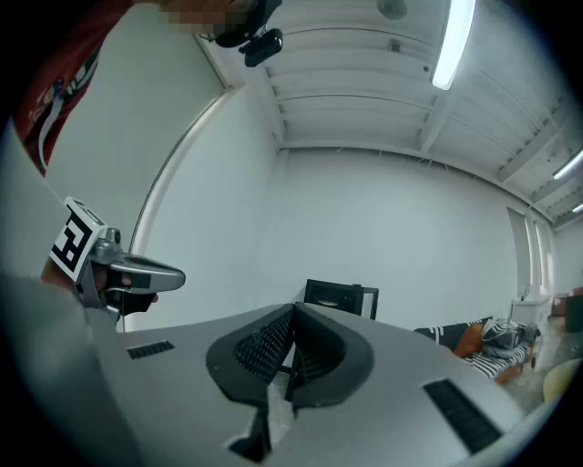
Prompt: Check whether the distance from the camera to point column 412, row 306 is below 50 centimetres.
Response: no

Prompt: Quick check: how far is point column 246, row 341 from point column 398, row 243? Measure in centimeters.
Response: approximately 183 centimetres

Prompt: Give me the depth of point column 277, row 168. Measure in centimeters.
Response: approximately 205 centimetres

